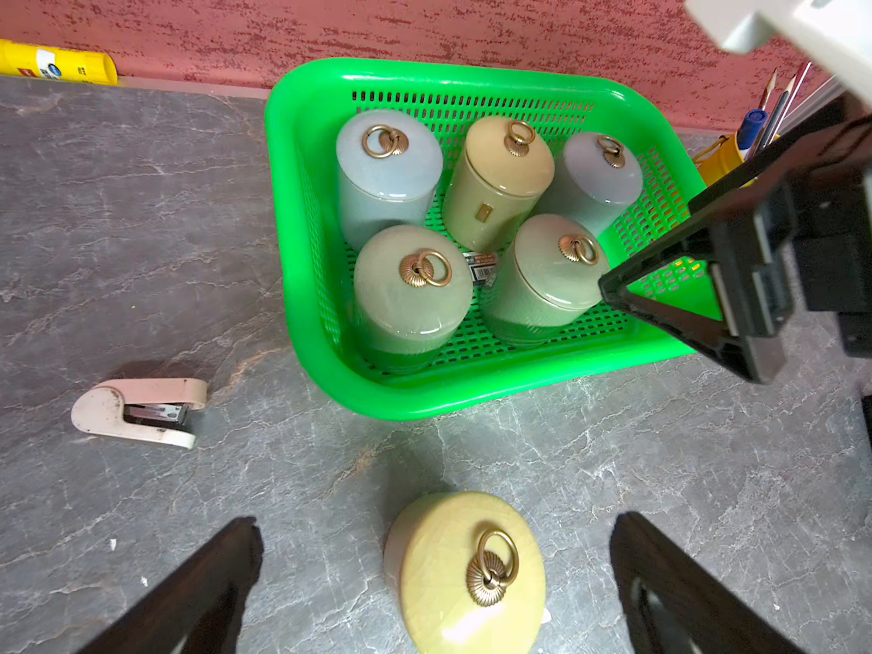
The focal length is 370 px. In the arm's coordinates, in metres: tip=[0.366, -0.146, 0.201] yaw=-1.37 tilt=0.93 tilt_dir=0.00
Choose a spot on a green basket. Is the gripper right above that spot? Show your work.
Green basket: at (587, 98)
Where the gripper would land: (369, 517)
Offset right in the picture ≈ 0.183 m
Offset up in the picture ≈ 0.351 m
Picture right, in the arm's axes = (cos(yaw), sin(yaw)) = (cos(-1.37), sin(-1.37)) = (0.199, -0.980)
Picture up, in the arm's axes = (-sin(yaw), cos(yaw)) = (0.980, 0.199)
Move = offset right × picture right + offset up × picture up = 0.183 × (0.199, -0.980) + 0.351 × (0.980, 0.199) = (0.380, -0.109) m
Goal = tip + move = (0.366, -0.146) + (0.380, -0.109) = (0.746, -0.255) m
Length of the move = √(0.380² + (-0.109)²) = 0.395 m
Lined up (within 0.02 m)? 0.395 ≥ 0.02, so no
